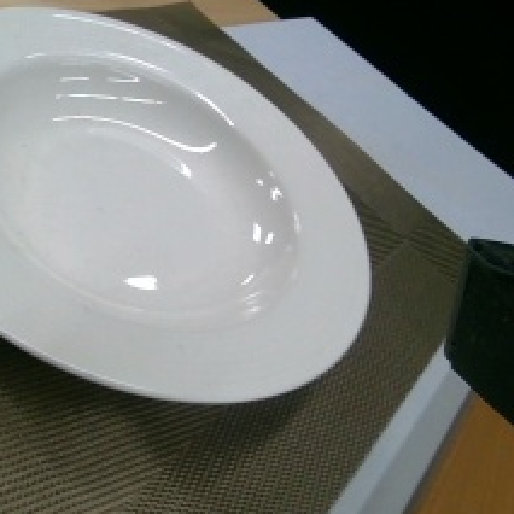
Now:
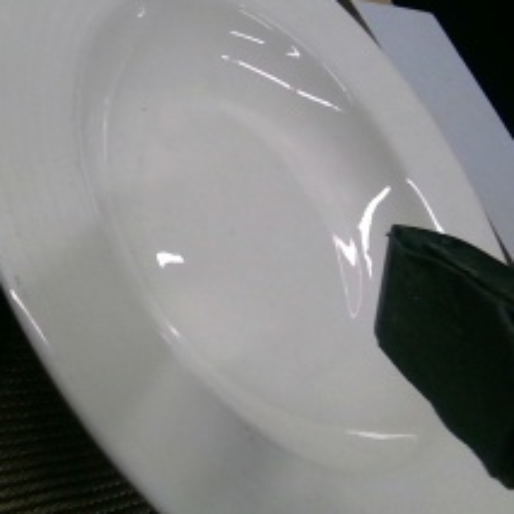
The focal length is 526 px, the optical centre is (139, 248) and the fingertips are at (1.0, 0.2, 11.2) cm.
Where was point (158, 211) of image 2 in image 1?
[40, 206]
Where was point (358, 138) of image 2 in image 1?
[206, 125]
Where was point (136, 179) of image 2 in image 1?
[21, 190]
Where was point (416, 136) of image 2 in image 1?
[254, 112]
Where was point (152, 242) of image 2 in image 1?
[37, 226]
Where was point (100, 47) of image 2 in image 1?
out of view
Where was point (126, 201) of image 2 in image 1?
[12, 205]
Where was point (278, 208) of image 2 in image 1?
[149, 187]
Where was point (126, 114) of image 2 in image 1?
[9, 151]
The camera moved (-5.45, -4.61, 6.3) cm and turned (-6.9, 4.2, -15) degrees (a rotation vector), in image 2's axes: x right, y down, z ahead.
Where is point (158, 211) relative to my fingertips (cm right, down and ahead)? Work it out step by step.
Same point in image 1: (40, 206)
Lens distortion: small
With the camera's turn undone = (40, 206) rotated by (6.9, -4.2, 15) degrees = (21, 110)
Parallax in x = 21 - 158 = -137 px
Pixels from centre = 21 - 139 = -118 px
Depth = (focal length × move right - pixels from centre × move ahead) / parallax = (526 × (-5.45) - (-118) × 6.3) / (-137) = (-2866.7 - (-743.4)) / (-137) = -2123.3 / (-137) = 15.5 cm
Right of the camera = (x - centre x) × depth / focal length = (158 - 139) × 15.5 / 526 = 0.6 cm
Down from the camera = (y - centre y) × depth / focal length = (211 - 248) × 15.5 / 526 = -1.1 cm
Offset = (right, down, depth) - fingertips = (0.6, -1.1, 15.5) - (1.0, 0.2, 11.2) = (-0.4, -1.3, 4.3) cm
Between the fingers? no
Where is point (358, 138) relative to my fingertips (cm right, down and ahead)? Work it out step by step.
Same point in image 1: (206, 125)
Lens distortion: small
With the camera's turn undone = (206, 125) rotated by (6.9, -4.2, 15) degrees = (208, 75)
Parallax in x = 208 - 358 = -150 px
Pixels from centre = 208 - 139 = 69 px
Depth = (focal length × move right - pixels from centre × move ahead) / parallax = (526 × (-5.45) - 69 × 6.3) / (-150) = (-2866.7 - 434.7) / (-150) = -3301.4 / (-150) = 22.0 cm
Right of the camera = (x - centre x) × depth / focal length = (358 - 139) × 22.0 / 526 = 9.2 cm
Down from the camera = (y - centre y) × depth / focal length = (138 - 248) × 22.0 / 526 = -4.6 cm
Offset = (right, down, depth) - fingertips = (9.2, -4.6, 22.0) - (1.0, 0.2, 11.2) = (8.2, -4.8, 10.8) cm
Between the fingers? no
